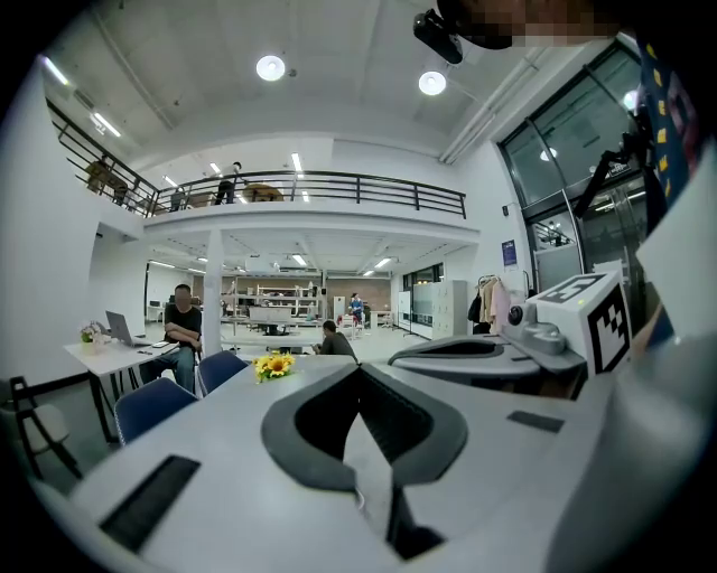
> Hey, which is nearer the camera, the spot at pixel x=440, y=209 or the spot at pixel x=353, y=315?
spot at pixel x=440, y=209
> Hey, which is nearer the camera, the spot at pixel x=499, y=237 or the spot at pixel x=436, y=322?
spot at pixel x=499, y=237
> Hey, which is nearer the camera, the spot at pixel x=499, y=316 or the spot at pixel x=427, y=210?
spot at pixel x=499, y=316
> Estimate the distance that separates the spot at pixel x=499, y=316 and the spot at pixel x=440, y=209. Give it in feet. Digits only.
8.4
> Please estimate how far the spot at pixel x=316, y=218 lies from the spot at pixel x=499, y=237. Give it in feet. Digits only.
11.7
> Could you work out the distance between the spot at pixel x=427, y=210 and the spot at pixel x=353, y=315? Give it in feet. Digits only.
12.3
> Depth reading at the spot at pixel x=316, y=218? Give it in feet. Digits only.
9.2
